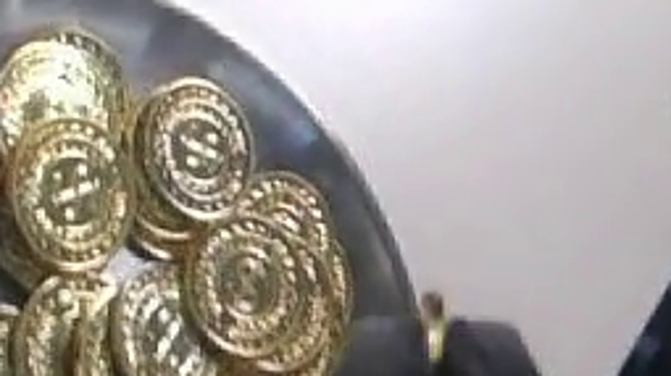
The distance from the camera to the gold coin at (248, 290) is 31.7 centimetres.
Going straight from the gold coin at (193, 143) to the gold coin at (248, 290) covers 3.9 centimetres.
